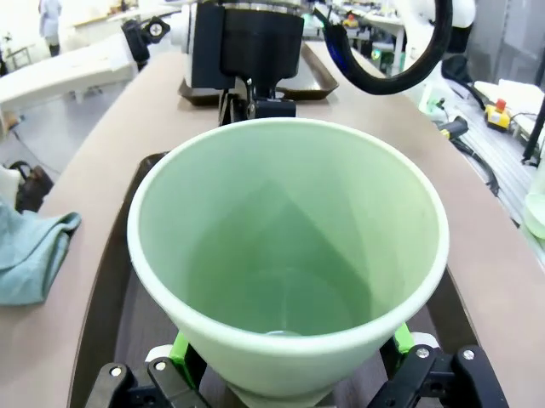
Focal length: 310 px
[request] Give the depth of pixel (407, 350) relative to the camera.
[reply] Approximately 9.4 cm.
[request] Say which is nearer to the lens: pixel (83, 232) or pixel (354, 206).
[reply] Pixel (354, 206) is nearer the lens.
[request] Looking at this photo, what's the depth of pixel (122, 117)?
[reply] Pixel (122, 117) sits about 49.3 cm away.
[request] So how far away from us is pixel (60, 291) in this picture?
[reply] Close to 23.7 cm.
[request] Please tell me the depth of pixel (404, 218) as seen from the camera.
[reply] 10.0 cm, roughly.
